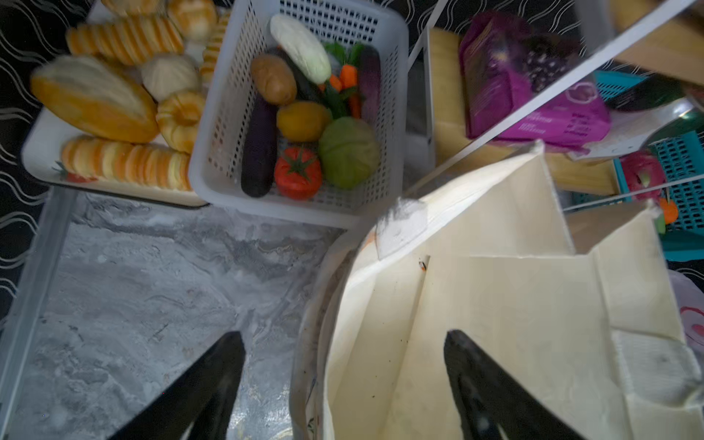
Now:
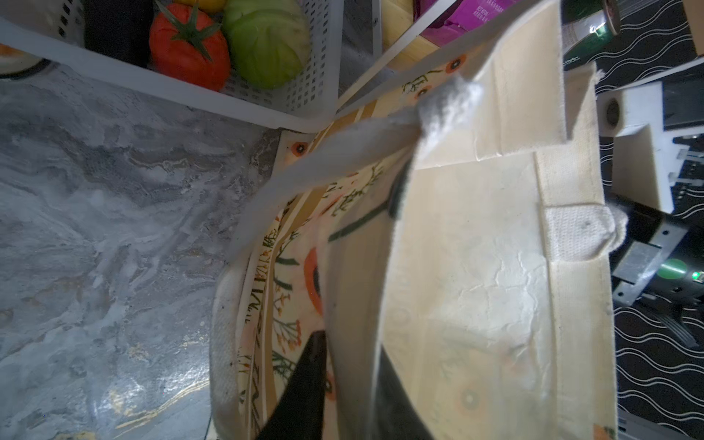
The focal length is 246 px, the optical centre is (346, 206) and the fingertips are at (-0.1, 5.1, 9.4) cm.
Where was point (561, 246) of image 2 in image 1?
[634, 378]
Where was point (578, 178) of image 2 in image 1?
[648, 307]
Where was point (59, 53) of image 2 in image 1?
[232, 203]
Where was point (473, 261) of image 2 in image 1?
[545, 366]
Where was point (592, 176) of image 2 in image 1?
[665, 309]
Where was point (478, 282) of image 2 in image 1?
[551, 393]
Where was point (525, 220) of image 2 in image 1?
[592, 337]
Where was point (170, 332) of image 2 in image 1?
[274, 380]
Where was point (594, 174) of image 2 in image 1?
[668, 307]
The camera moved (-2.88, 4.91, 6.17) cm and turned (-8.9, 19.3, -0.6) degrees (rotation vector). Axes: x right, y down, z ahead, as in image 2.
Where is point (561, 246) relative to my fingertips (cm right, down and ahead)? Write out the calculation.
In image 1: (634, 378)
Lens distortion: small
With the camera's turn undone = (634, 378) rotated by (8.9, -19.3, 0.6) degrees = (476, 296)
Shift in x = 476 - 561 = -85 px
Pixels from centre = 476 - 346 = 130 px
Depth = (focal length × move right - pixels from centre × move ahead) / shift = (246 × (-2.88) - 130 × 6.17) / (-85) = (-708.48 - 802.1) / (-85) = -1510.58 / (-85) = 17.8 cm
Right of the camera ≈ 15.6 cm
Down from the camera ≈ 2.7 cm
Offset = (right, down, depth) - fingertips = (15.6, 2.7, 17.8) - (-0.1, 5.1, 9.4) = (15.7, -2.4, 8.4) cm
Between the fingers? no
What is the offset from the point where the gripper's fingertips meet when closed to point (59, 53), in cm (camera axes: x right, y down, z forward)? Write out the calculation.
In image 1: (232, 203)
Lens distortion: small, but non-square pixels can throw off triangulation
Estimated depth ≈ 16.3 cm
Right of the camera ≈ -19.1 cm
Down from the camera ≈ -9.5 cm
Offset = (right, down, depth) - fingertips = (-19.1, -9.5, 16.3) - (-0.1, 5.1, 9.4) = (-19.0, -14.6, 6.9) cm
Between the fingers? no
